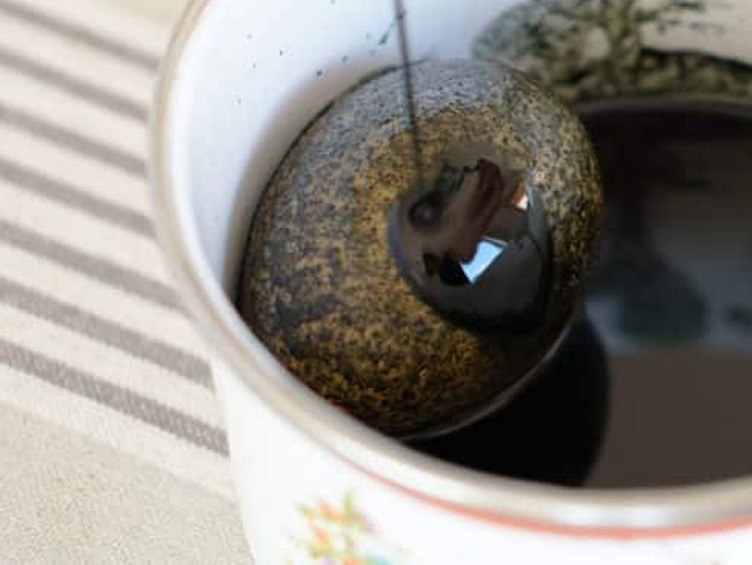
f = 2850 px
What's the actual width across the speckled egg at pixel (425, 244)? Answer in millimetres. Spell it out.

thirty-three millimetres

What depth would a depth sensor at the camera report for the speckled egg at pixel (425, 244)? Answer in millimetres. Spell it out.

two hundred eighty-seven millimetres

